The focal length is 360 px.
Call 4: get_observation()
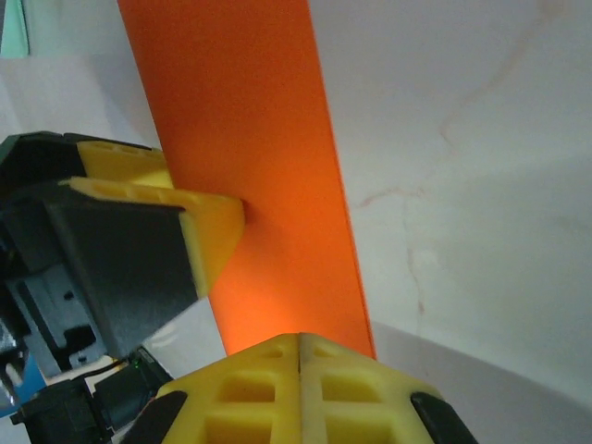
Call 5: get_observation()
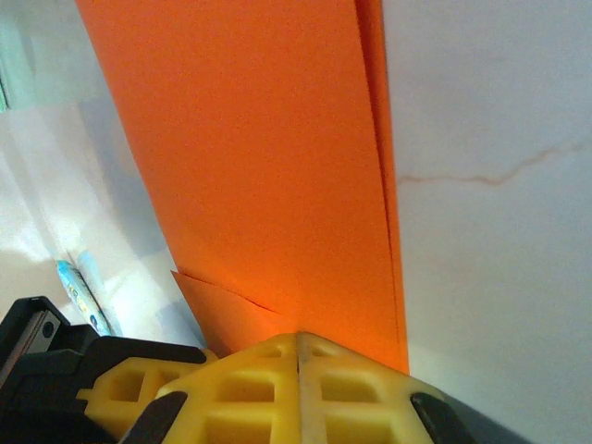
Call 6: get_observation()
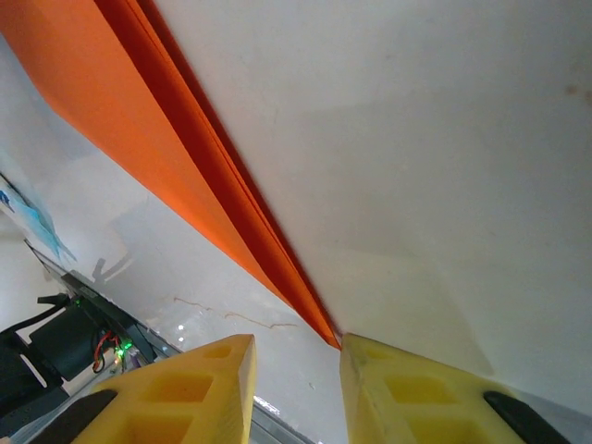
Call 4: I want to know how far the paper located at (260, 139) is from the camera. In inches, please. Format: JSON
{"result_in": 5.3}
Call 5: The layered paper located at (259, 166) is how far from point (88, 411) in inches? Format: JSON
{"result_in": 3.7}
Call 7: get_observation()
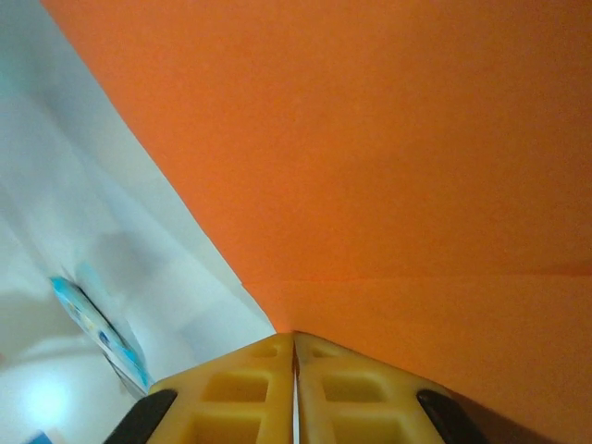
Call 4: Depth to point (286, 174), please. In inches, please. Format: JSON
{"result_in": 5.1}
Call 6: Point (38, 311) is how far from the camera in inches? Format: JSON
{"result_in": 24.6}
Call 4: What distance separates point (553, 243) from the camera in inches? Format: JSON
{"result_in": 2.9}
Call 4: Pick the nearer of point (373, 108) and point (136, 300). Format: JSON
{"result": "point (373, 108)"}
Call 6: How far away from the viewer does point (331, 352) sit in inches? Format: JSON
{"result_in": 4.0}
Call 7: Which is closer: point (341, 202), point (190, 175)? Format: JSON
{"result": "point (341, 202)"}
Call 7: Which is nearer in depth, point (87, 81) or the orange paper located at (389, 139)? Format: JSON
{"result": "orange paper located at (389, 139)"}
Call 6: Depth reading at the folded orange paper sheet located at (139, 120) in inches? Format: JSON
{"result_in": 3.7}
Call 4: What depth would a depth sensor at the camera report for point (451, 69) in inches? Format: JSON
{"result_in": 3.0}
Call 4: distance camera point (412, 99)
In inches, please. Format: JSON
{"result_in": 3.4}
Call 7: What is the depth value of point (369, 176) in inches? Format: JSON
{"result_in": 2.2}
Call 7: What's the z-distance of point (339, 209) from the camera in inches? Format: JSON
{"result_in": 2.5}
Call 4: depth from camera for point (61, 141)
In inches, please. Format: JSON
{"result_in": 6.2}
